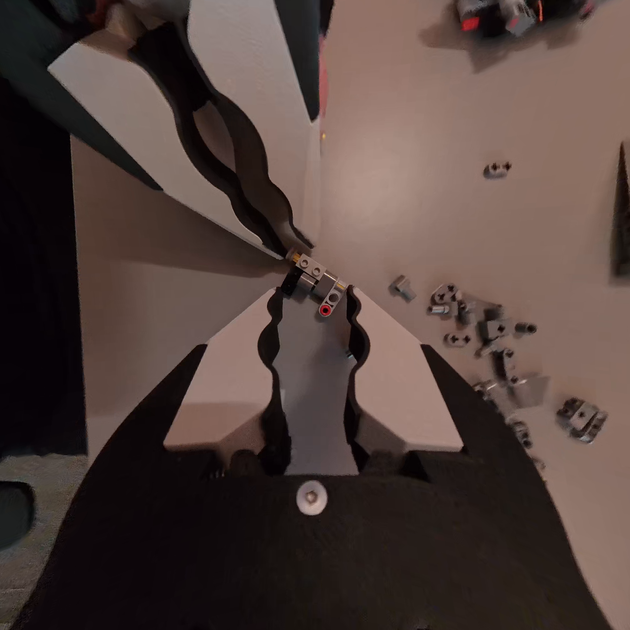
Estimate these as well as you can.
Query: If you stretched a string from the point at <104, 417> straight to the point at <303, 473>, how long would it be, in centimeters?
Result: ~12 centimeters
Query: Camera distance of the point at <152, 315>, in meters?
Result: About 0.15 meters.
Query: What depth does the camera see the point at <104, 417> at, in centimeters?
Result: I'd estimate 15 centimeters.
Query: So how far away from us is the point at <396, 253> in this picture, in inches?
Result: It's 6 inches away.
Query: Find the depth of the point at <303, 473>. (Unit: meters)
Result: Its depth is about 0.16 meters.
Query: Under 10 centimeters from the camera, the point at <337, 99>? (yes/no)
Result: No
